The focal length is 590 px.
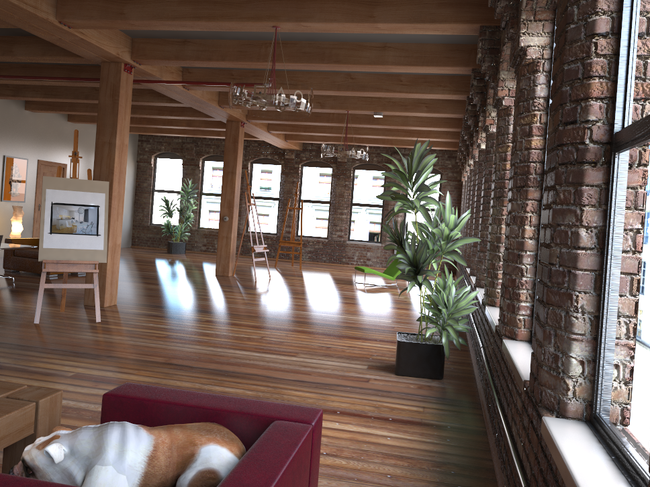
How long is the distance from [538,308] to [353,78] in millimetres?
6381

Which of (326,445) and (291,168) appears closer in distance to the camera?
(326,445)

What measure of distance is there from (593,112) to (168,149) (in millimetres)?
16154

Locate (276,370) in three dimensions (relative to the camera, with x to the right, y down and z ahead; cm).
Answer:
(-42, 109, 516)

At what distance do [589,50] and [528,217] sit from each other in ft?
5.14

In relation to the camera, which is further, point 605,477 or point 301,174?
point 301,174

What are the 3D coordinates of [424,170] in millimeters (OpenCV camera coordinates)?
(877, -652, 5235)

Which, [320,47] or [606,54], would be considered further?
[320,47]

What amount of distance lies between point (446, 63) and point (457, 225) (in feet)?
8.11

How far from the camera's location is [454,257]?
4.95 m

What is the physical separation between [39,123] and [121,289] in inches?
241

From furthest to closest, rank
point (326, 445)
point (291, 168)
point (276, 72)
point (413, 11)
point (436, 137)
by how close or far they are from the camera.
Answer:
1. point (291, 168)
2. point (436, 137)
3. point (276, 72)
4. point (413, 11)
5. point (326, 445)

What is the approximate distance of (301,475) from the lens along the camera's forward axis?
2068mm

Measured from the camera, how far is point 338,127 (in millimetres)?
12781

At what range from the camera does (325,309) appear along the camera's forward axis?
28.3 feet

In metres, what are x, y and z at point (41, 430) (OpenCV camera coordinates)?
(-1.13, 0.75, 2.42)

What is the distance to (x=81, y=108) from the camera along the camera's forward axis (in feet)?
40.5

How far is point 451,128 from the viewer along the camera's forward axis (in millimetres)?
10893

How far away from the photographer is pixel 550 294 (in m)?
2.28

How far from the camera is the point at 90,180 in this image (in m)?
6.82

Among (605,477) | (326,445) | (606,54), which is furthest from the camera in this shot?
(326,445)

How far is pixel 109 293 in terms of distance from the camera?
761cm

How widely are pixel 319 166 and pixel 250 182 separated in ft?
6.73
